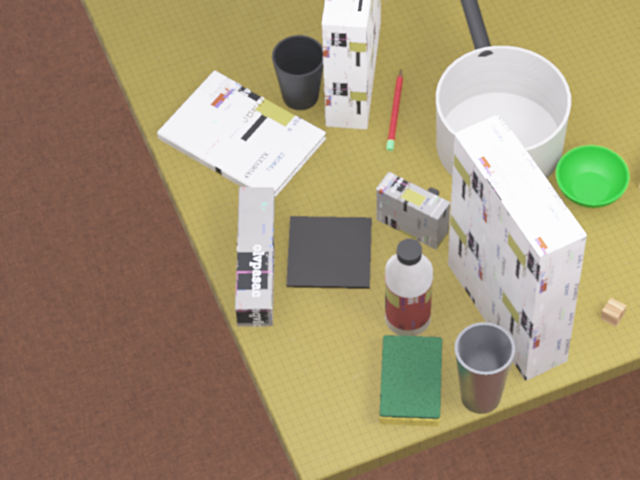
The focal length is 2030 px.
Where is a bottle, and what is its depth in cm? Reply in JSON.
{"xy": [408, 290], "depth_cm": 240.5}
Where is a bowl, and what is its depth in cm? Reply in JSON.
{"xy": [592, 176], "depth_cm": 261.4}
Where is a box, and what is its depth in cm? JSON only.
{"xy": [349, 60], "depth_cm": 255.2}
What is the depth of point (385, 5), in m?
2.785
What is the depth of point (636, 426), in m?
3.227
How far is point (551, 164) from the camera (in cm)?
259.9
